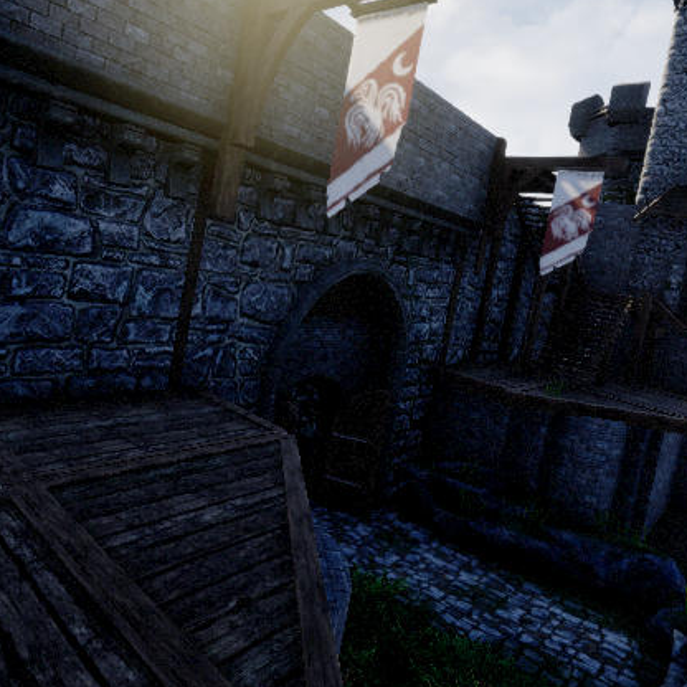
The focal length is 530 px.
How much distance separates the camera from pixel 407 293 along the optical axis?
1436 centimetres

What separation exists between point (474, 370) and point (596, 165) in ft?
22.2

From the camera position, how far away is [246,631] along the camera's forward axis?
388 cm

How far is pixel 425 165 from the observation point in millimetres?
12694

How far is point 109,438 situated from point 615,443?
1357 cm

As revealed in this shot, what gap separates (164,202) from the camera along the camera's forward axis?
25.7ft

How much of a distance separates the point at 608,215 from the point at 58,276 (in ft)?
74.3

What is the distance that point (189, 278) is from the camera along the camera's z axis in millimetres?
8614

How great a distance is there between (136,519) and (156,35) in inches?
238

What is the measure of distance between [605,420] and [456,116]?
895 centimetres

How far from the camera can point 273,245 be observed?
1000 centimetres

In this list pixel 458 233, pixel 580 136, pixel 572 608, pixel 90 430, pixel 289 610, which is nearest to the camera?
pixel 289 610

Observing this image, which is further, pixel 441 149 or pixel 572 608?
pixel 441 149

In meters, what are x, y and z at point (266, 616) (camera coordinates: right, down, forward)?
(-0.59, 1.96, 4.08)

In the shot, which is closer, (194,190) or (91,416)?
(91,416)

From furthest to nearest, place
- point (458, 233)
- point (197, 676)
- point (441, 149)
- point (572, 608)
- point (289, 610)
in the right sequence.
point (458, 233), point (441, 149), point (572, 608), point (289, 610), point (197, 676)

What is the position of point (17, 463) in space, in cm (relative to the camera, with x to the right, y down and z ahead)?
(-335, 121, 525)

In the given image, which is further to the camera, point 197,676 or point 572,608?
point 572,608

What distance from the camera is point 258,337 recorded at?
33.8 feet

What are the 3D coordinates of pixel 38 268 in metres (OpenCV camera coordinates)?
(-4.09, -1.02, 6.62)

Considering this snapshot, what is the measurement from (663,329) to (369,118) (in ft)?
59.8

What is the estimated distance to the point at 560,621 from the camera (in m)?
11.3

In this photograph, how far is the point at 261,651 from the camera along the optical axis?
374 cm
